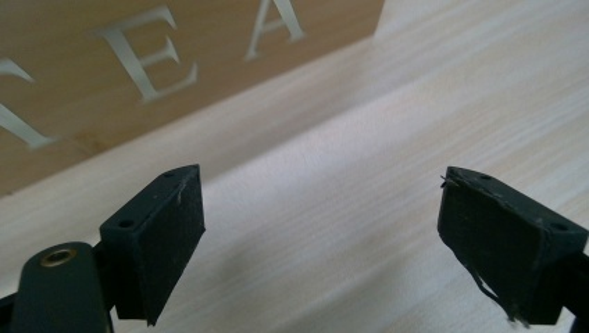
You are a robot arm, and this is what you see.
Point to the tea box, then give the depth in centimeters.
(140,83), 11.6 cm
Give me the depth of the spot at pixel (503,274). Use centimeters.
about 7.1 cm
I need to know which is nearer the camera, the spot at pixel (45,25) or the spot at pixel (517,71).
the spot at pixel (45,25)
